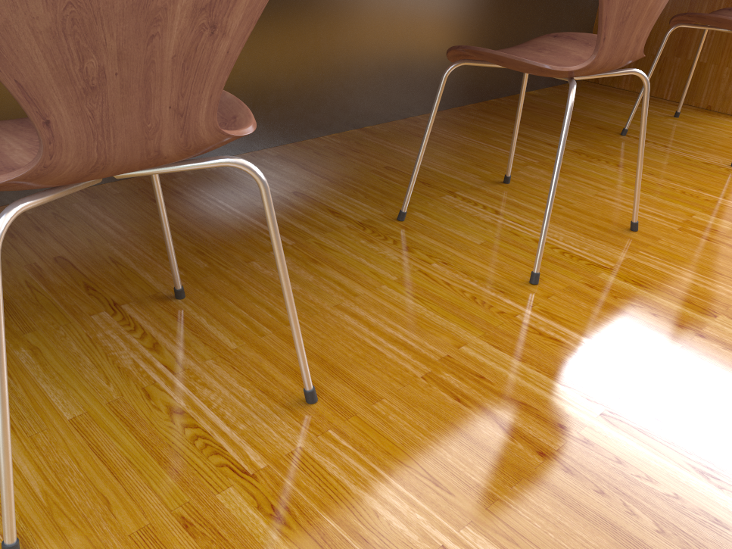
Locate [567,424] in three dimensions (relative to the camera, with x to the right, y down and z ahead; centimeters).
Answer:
(29, 21, 95)

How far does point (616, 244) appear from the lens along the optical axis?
4.91 ft

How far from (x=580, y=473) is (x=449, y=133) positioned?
146 cm

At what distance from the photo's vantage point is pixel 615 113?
2.51 metres

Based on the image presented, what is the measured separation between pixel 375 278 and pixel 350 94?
94 centimetres

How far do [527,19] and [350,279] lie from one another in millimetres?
1700

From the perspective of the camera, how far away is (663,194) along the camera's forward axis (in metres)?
1.79

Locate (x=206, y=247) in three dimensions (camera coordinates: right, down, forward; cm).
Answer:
(-32, -5, 135)

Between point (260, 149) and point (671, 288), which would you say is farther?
point (260, 149)

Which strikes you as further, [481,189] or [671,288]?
[481,189]

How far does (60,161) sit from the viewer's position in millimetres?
612

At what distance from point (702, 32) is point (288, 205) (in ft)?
6.34

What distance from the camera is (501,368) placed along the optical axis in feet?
3.48

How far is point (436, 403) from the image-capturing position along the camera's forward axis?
3.19ft

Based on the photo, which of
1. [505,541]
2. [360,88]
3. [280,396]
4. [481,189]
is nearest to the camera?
[505,541]

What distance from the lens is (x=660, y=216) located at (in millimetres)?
1651

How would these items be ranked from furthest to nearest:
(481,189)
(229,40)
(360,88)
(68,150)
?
(360,88), (481,189), (229,40), (68,150)

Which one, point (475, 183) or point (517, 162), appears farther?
point (517, 162)

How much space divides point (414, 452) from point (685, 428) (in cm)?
40

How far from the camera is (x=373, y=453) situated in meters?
0.88

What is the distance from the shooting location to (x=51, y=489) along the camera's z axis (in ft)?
2.58

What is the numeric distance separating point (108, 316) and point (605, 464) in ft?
2.62

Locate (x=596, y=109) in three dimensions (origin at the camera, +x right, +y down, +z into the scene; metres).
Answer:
(0.87, -0.62, 2.54)
